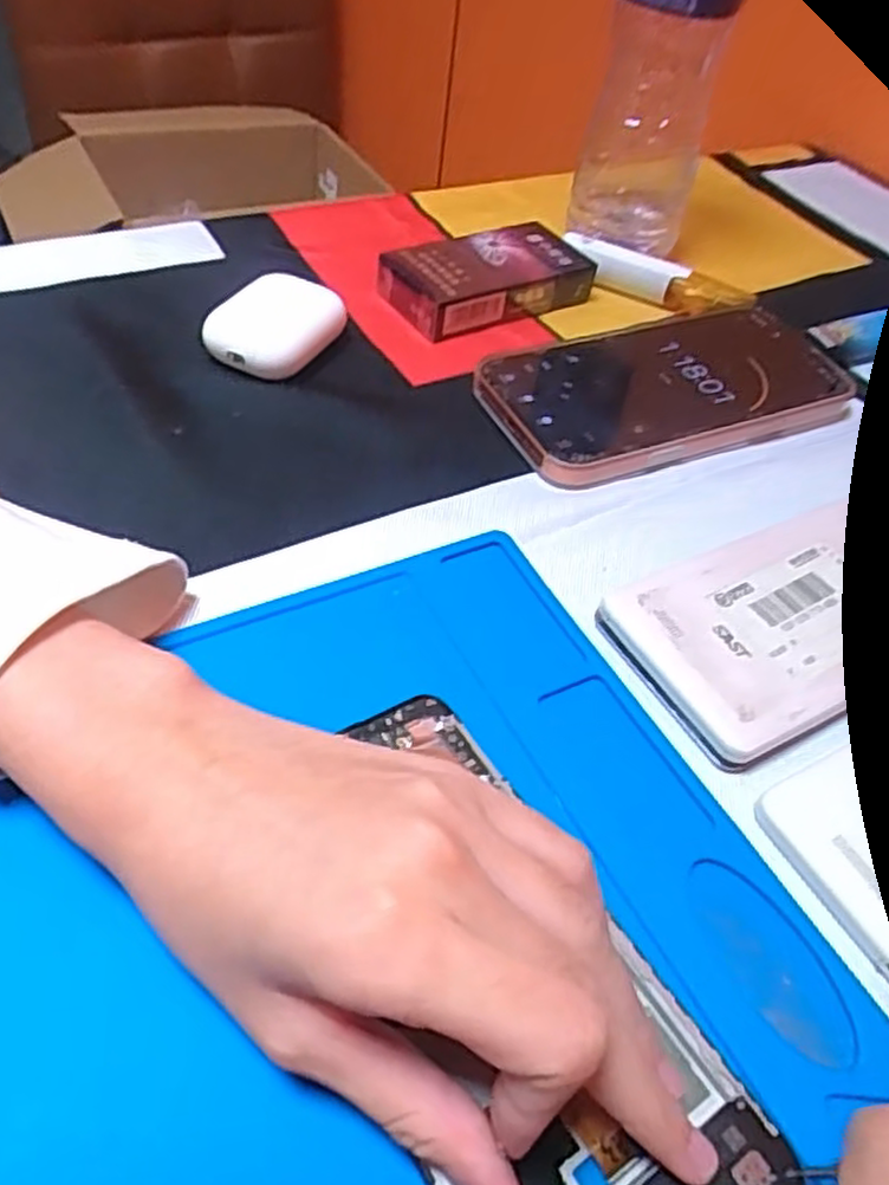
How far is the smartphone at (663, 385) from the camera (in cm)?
38.5
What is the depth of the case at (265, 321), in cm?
37.5
